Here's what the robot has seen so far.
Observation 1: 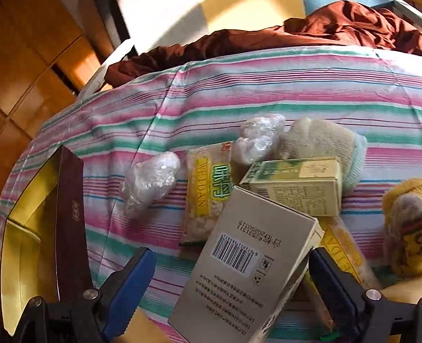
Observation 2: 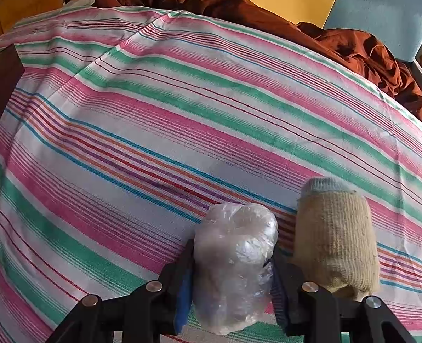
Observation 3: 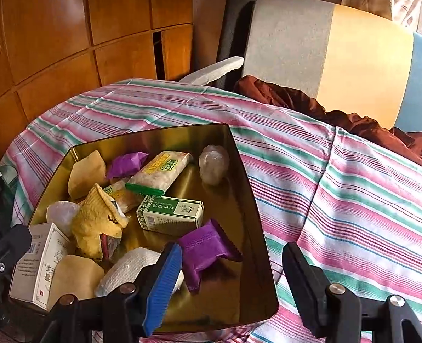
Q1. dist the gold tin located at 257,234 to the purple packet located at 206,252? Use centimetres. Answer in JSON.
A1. {"result_cm": 5.0}

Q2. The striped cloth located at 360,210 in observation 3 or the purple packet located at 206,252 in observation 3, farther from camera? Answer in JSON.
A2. {"result": "striped cloth"}

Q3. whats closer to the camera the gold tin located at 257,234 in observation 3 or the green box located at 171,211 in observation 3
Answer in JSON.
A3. {"result": "gold tin"}

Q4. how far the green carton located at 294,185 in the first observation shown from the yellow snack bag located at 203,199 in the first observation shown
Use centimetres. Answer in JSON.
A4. {"result_cm": 7.8}

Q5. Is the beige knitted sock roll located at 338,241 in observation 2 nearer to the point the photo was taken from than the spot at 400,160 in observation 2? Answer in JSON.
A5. {"result": true}

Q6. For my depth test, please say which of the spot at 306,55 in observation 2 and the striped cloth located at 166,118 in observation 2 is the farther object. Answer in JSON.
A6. {"result": "spot at 306,55 in observation 2"}

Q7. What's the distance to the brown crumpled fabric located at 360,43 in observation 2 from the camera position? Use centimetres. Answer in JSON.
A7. {"result_cm": 31.6}

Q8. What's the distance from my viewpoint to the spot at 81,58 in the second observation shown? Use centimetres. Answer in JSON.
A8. {"result_cm": 20.2}

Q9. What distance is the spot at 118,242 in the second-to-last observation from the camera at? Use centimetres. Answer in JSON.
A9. {"result_cm": 11.5}

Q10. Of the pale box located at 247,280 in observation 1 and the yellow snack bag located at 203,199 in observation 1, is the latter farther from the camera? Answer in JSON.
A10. {"result": true}

